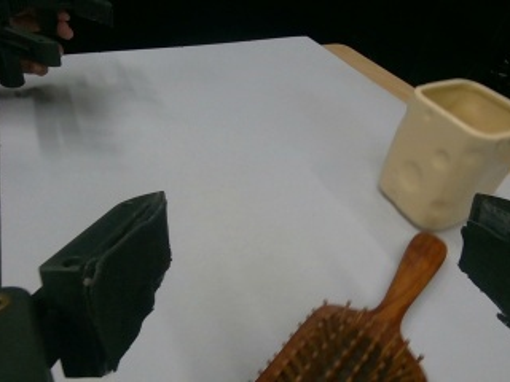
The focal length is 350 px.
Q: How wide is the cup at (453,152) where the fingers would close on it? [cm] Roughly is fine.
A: 10 centimetres
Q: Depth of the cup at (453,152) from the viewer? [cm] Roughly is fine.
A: 26 centimetres
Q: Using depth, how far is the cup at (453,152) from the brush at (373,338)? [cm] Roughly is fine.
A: 15 centimetres
